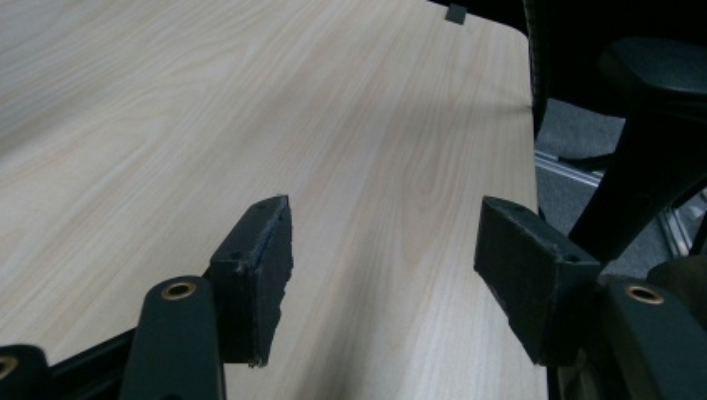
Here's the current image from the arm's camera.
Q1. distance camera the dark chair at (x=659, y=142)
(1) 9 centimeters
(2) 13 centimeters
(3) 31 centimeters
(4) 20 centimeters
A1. 3

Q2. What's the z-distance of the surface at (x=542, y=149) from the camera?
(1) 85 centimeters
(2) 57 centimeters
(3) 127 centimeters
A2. 3

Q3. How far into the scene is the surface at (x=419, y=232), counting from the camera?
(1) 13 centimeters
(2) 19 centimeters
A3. 2

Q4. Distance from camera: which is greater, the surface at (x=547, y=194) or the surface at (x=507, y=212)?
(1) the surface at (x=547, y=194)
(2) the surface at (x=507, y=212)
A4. 1

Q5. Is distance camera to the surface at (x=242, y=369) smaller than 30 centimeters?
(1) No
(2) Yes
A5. 2

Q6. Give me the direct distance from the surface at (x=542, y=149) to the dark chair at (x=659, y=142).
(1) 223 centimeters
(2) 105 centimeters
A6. 2

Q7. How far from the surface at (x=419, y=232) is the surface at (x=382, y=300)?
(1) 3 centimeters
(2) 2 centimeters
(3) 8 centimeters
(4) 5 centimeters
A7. 4

